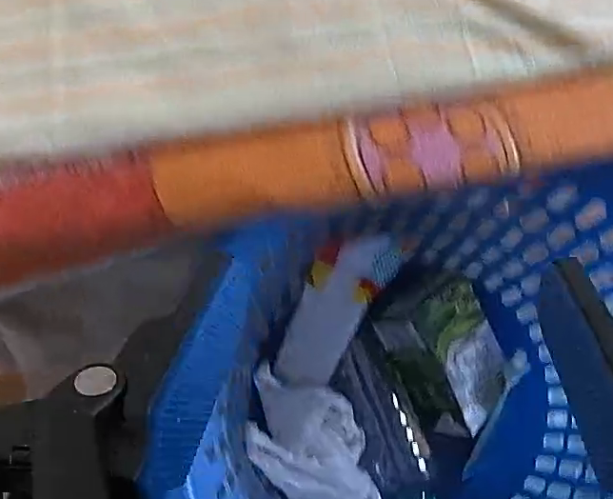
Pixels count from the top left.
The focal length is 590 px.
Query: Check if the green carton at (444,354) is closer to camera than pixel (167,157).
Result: nope
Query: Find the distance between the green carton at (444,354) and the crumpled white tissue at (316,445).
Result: The distance of the green carton at (444,354) from the crumpled white tissue at (316,445) is about 0.106 m.
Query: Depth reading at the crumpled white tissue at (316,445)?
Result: The range from the camera to the crumpled white tissue at (316,445) is 0.367 m.
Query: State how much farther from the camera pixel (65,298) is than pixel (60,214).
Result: Relative to the camera, pixel (65,298) is deeper than pixel (60,214) by 0.300 m.
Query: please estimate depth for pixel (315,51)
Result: The camera's distance to pixel (315,51) comes out to 0.168 m.
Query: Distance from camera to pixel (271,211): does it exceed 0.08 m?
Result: yep
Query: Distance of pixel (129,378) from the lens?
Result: The estimated depth of pixel (129,378) from the camera is 0.087 m.
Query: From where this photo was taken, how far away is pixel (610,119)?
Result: The estimated depth of pixel (610,119) from the camera is 0.178 m.
